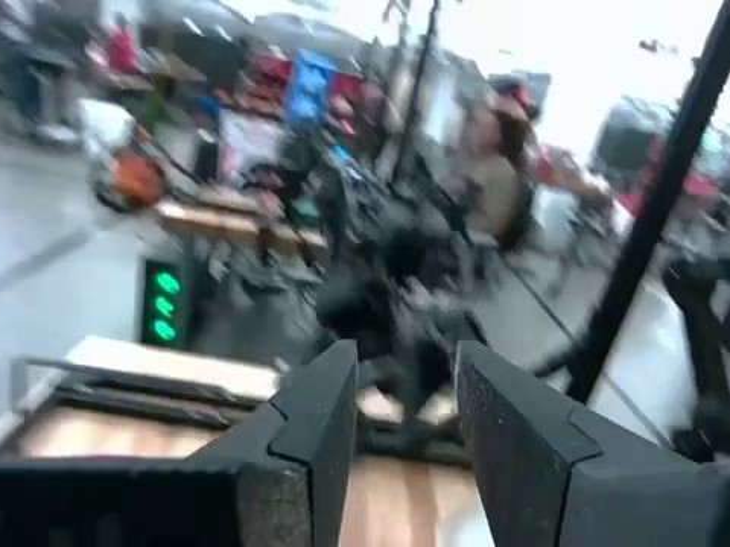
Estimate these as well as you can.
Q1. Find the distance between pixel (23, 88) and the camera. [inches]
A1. About 203.8in.

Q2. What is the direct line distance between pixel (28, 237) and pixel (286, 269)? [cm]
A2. About 197.7cm.

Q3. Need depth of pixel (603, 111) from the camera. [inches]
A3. About 187.1in.

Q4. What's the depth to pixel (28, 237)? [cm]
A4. About 334.0cm.

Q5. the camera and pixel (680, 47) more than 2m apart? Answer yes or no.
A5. Yes.

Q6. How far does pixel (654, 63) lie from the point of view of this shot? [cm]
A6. About 454.4cm.

